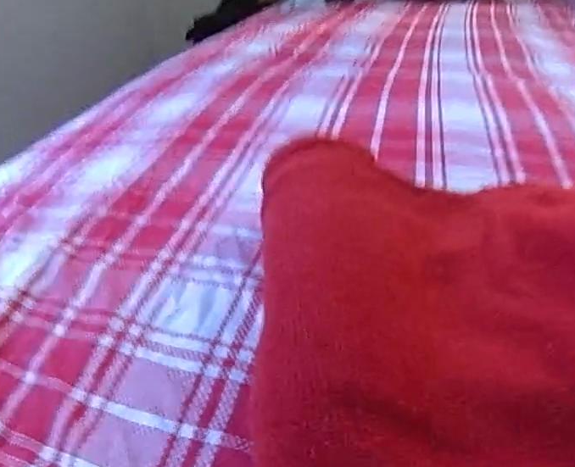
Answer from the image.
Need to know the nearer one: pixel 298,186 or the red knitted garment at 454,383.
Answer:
The red knitted garment at 454,383.
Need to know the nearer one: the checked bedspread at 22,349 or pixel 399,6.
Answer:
The checked bedspread at 22,349.
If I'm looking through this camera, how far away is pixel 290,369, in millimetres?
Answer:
180 millimetres.
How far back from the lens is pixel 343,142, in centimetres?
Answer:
33.8 centimetres.
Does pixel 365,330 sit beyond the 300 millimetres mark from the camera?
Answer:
No.
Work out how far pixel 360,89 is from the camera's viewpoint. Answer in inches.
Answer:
24.0 inches.
